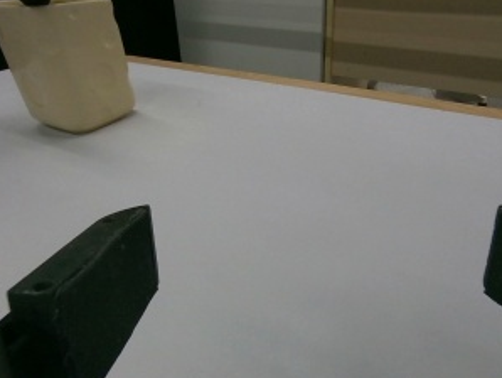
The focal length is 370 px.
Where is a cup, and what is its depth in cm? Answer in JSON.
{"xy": [66, 63], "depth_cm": 31.3}
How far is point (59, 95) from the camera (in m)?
0.323
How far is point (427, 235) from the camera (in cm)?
22.0
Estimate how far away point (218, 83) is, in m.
0.481
